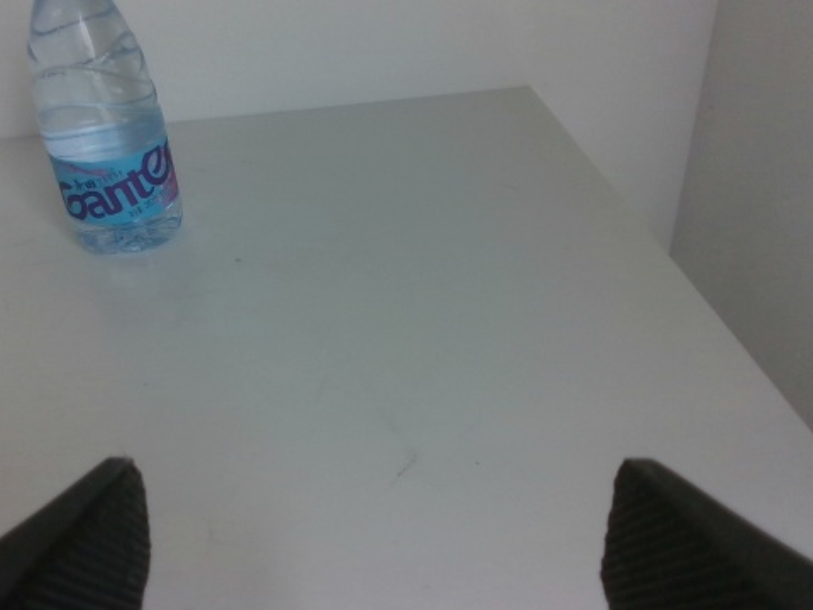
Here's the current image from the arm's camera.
**For alignment with the bottle @ column 95, row 99, would you move the gripper left or right?**
Left.

**To get the bottle @ column 95, row 99 straight ahead of the gripper, up or down in its camera view?**
Up.

**Measured only along the gripper's pointing direction, how far away from the fingertips is the bottle @ column 95, row 99?**
31.8 cm.

